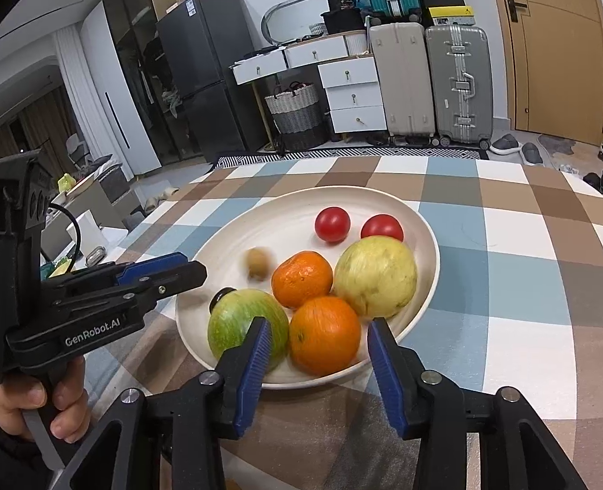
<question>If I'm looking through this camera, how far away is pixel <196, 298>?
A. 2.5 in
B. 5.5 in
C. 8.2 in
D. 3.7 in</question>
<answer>C. 8.2 in</answer>
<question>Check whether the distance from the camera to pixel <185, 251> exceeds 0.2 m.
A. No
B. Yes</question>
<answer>B. Yes</answer>
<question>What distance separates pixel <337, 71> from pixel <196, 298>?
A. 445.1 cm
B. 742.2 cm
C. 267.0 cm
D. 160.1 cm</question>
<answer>D. 160.1 cm</answer>
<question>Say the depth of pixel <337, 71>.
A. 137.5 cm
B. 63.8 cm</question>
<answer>A. 137.5 cm</answer>
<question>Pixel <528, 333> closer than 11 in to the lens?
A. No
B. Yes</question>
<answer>B. Yes</answer>
